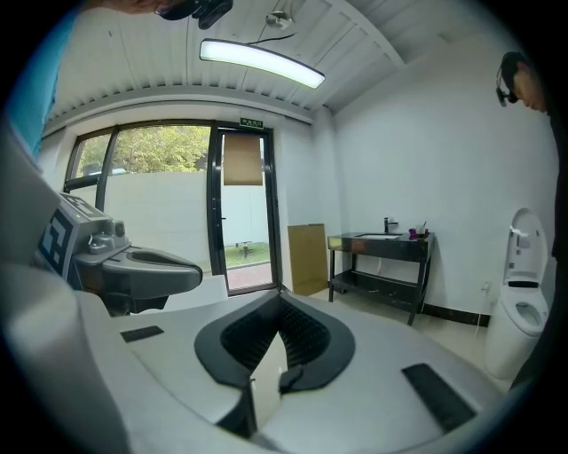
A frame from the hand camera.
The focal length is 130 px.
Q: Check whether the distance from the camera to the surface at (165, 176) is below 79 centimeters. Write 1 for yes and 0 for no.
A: 0
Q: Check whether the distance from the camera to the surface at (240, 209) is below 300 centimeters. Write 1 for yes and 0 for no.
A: 1
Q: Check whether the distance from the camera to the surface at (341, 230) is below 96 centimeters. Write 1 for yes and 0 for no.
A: 0
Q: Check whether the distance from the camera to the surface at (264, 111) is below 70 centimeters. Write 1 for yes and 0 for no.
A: 0
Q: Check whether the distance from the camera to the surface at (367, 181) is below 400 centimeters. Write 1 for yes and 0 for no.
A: 1
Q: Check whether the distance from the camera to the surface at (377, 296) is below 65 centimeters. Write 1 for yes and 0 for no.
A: 0
